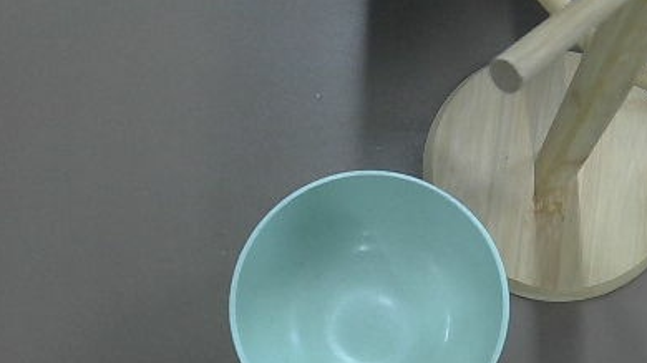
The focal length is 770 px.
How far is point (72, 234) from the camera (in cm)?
43.1
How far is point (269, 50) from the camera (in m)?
0.461
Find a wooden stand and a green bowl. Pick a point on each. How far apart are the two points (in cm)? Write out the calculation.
Wooden stand: at (551, 143), depth ≈ 38.9 cm
Green bowl: at (370, 295), depth ≈ 41.8 cm
Gap across the image ≈ 12.2 cm
Depth gap = 41.8 - 38.9 = 2.9 cm
Total distance = sqrt(gap across the image^2 + depth gap^2) = sqrt(12.2^2 + 2.9^2) = 12.5 cm
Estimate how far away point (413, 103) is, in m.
0.455
